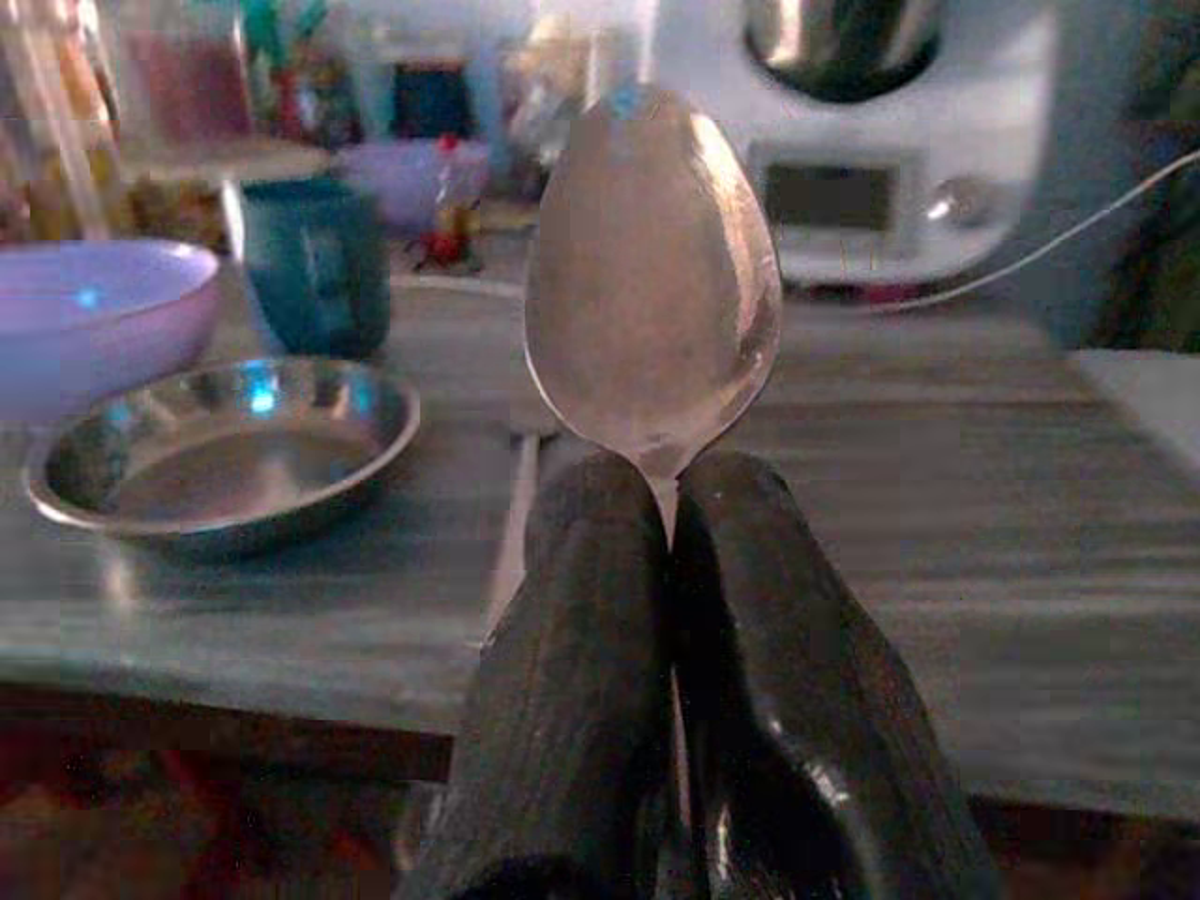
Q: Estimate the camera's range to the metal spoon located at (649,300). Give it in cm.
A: about 12.1 centimetres
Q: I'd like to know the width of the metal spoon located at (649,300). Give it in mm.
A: about 45 millimetres
